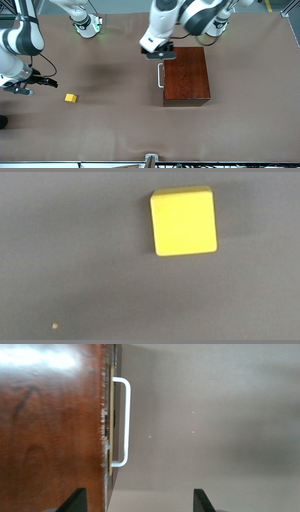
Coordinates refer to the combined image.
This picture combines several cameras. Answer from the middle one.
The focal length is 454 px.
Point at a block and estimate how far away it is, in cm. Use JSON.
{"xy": [185, 221], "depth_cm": 35.6}
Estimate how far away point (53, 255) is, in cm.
40.9
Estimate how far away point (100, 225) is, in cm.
40.4
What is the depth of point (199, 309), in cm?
41.4
